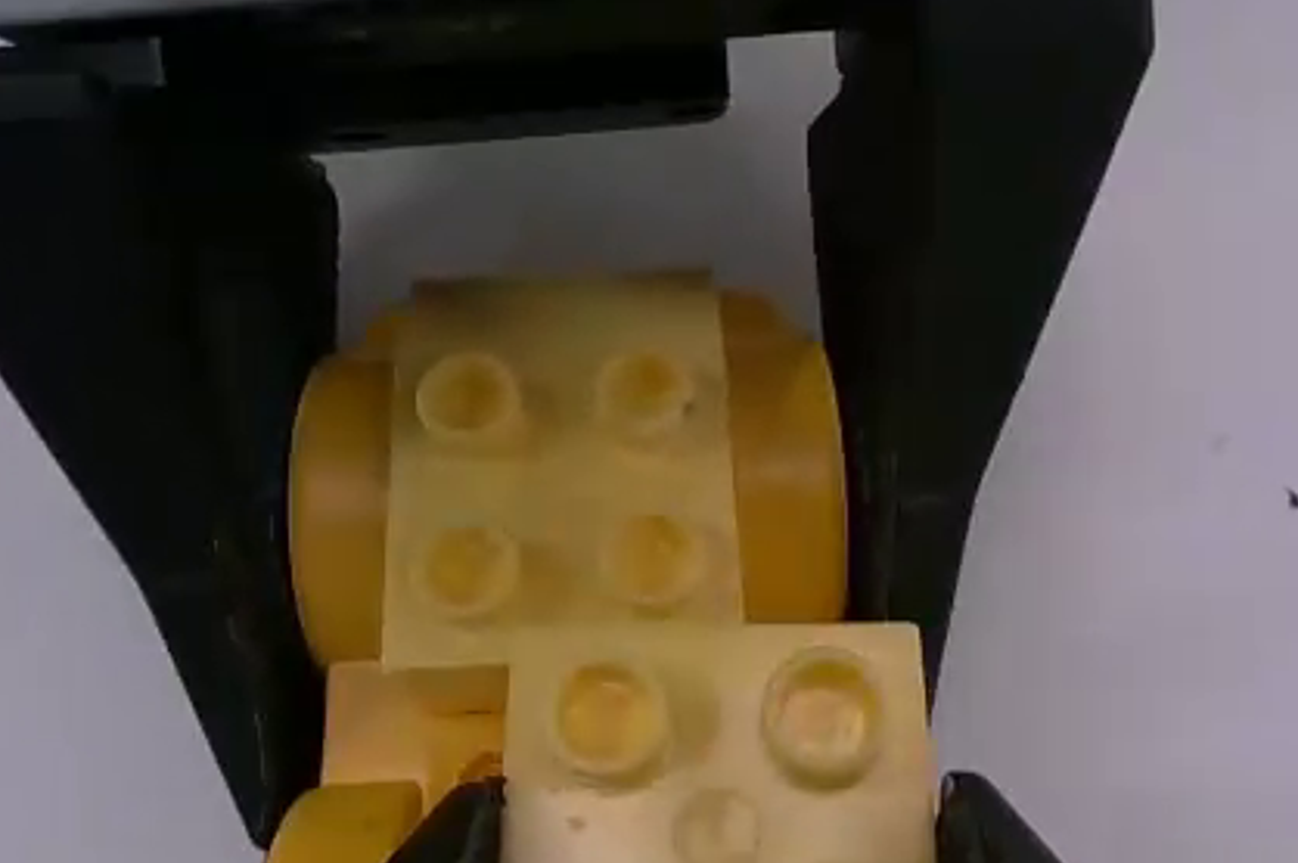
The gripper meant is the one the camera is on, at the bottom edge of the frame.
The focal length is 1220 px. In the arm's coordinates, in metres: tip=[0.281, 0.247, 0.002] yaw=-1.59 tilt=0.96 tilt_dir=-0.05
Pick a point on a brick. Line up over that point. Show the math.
Brick: at (715, 842)
Spot straight below the gripper: (726, 851)
Offset right in the picture: about -0.001 m
Offset up in the picture: about -0.001 m
Picture right, in the arm's axes = (cos(yaw), sin(yaw)) = (cos(-1.59), sin(-1.59)) = (-0.019, -1.000)
Picture up, in the arm's axes = (-sin(yaw), cos(yaw)) = (1.000, -0.019)
Move = offset right * picture right + offset up * picture up = -0.001 * (-0.019, -1.000) + (-0.001) * (1.000, -0.019) = (-0.001, 0.001) m
New position = tip + move = (0.281, 0.247) + (-0.001, 0.001) = (0.280, 0.248) m
Distance to move = sqrt((-0.001)^2 + 0.001^2) = 0.001 m
Lined up already (within 0.02 m)? 0.001 < 0.02, so yes
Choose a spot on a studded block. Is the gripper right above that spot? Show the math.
Studded block: at (563, 464)
Spot straight below the gripper: (726, 851)
Offset right in the picture: about -0.015 m
Offset up in the picture: about 0.034 m
Picture right, in the arm's axes = (cos(yaw), sin(yaw)) = (cos(-1.59), sin(-1.59)) = (-0.019, -1.000)
Picture up, in the arm's axes = (-sin(yaw), cos(yaw)) = (1.000, -0.019)
Move = offset right * picture right + offset up * picture up = -0.015 * (-0.019, -1.000) + 0.034 * (1.000, -0.019) = (0.034, 0.014) m
New position = tip + move = (0.281, 0.247) + (0.034, 0.014) = (0.315, 0.261) m
Distance to move = sqrt(0.034^2 + 0.014^2) = 0.037 m
Lined up (within 0.02 m)? 0.037 >= 0.02, so no
